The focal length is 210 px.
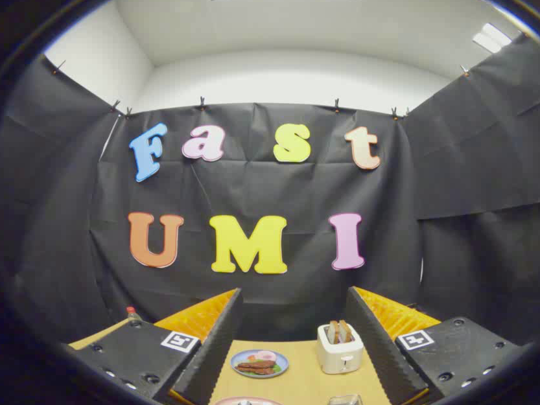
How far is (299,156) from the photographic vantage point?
1.034m

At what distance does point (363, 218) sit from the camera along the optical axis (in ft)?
3.089

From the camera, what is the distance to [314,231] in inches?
36.80

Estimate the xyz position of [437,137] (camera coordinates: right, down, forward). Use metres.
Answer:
(0.829, -0.380, 0.751)

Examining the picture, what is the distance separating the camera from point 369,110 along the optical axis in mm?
1135

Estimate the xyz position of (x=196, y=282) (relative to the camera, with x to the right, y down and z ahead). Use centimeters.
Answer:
(-34.9, 41.6, 84.7)

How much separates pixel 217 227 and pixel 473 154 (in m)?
1.197

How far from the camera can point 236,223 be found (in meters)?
0.938

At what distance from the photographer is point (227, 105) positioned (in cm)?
112.3

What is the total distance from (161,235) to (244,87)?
4.792ft

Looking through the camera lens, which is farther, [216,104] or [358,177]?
[216,104]

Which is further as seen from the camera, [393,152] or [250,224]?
[393,152]

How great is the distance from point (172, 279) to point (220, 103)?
3.806ft

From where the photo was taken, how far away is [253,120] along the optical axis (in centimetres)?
109.3

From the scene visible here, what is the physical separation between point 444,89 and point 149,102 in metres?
2.397

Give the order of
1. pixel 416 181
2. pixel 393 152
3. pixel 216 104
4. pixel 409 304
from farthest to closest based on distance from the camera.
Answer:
pixel 216 104
pixel 393 152
pixel 416 181
pixel 409 304

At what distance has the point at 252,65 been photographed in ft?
5.375

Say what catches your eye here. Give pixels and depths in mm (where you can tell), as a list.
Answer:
- cream toaster (340, 348): 439 mm
- small bottle (132, 314)
- blue plate (260, 363)
- table (304, 374)
